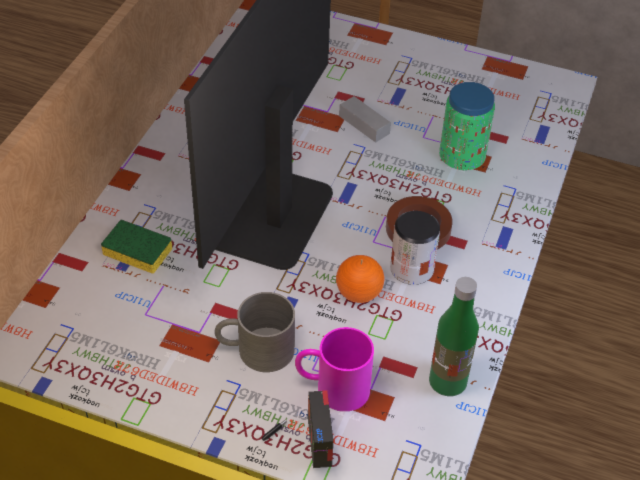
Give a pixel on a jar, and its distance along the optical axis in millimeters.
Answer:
(467, 126), 1939 millimeters

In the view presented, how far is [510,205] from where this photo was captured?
6.453 feet

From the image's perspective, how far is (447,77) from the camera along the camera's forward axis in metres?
2.21

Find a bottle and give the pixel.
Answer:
(455,341)

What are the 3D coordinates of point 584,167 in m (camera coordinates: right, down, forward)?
(0.738, -0.202, 3.048)

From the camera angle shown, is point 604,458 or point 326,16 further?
point 604,458

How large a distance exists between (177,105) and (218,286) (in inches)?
18.55

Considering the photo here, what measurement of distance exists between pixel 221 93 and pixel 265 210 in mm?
444

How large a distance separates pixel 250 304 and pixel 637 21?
4.979ft

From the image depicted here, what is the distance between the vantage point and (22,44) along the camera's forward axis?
3.36m

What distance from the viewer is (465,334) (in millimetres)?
1577

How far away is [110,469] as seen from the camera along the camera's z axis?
1423mm

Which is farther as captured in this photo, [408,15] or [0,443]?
[408,15]

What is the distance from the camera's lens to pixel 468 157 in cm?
199.4

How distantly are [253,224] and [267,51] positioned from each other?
1.199 feet

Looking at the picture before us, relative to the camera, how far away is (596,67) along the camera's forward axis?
287.3 centimetres

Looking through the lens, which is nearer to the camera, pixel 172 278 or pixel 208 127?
pixel 208 127

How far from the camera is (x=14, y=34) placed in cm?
338.9

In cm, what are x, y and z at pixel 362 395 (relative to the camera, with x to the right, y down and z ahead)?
(6.4, 23.4, 164.6)
